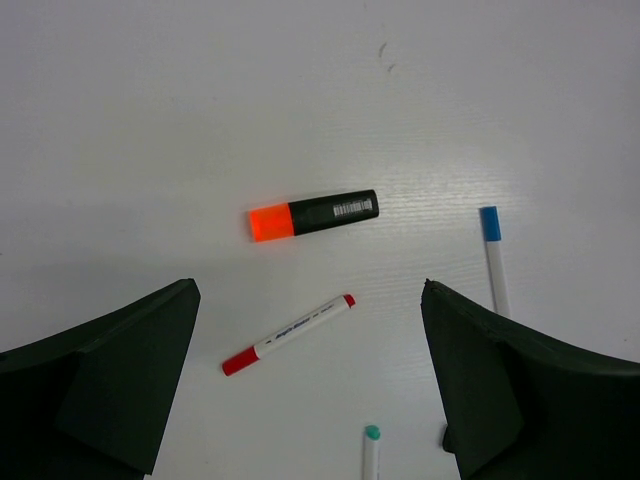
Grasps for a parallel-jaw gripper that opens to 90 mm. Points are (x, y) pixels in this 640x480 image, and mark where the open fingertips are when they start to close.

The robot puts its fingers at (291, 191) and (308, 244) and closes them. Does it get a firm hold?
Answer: Yes

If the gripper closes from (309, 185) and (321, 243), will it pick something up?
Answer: Yes

